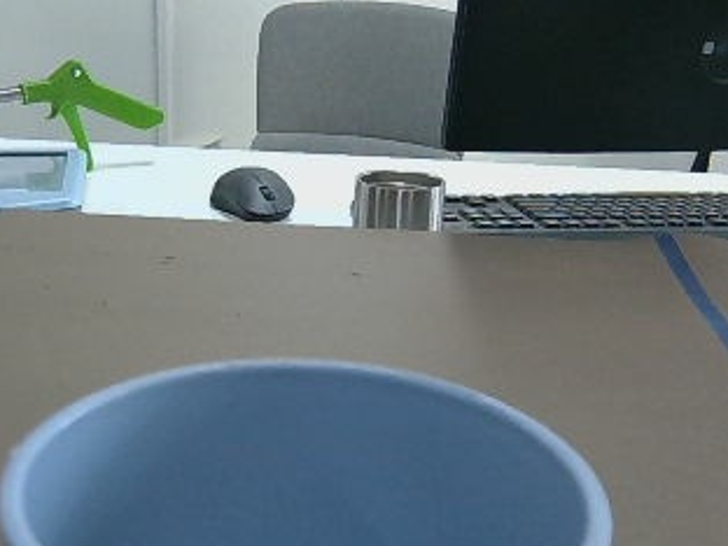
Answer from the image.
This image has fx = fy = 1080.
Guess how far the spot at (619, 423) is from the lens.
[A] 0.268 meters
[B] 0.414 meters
B
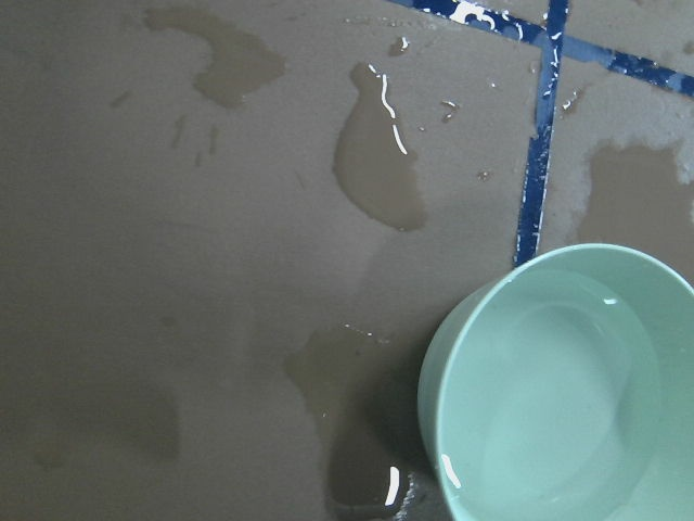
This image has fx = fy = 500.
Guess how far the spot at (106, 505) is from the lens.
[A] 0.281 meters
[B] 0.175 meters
B
